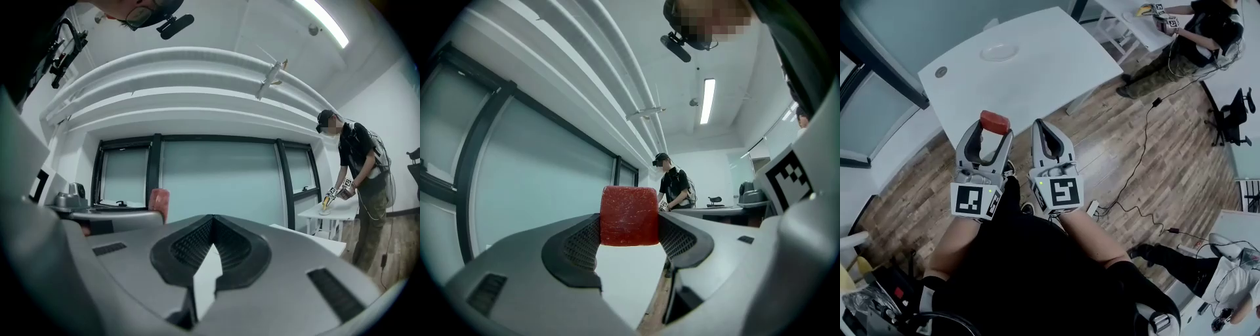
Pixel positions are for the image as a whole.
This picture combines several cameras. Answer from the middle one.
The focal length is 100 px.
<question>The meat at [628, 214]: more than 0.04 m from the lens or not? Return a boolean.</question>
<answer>true</answer>
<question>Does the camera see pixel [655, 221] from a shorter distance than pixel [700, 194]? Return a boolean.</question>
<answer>true</answer>
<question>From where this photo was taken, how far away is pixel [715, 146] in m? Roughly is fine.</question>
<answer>2.5</answer>
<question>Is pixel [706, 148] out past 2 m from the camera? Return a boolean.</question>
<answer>true</answer>
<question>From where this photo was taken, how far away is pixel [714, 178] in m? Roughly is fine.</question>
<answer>2.3</answer>
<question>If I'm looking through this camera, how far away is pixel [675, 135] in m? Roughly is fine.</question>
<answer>3.2</answer>
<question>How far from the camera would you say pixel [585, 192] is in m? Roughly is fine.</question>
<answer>1.1</answer>
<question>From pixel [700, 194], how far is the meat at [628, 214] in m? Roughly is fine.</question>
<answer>3.1</answer>
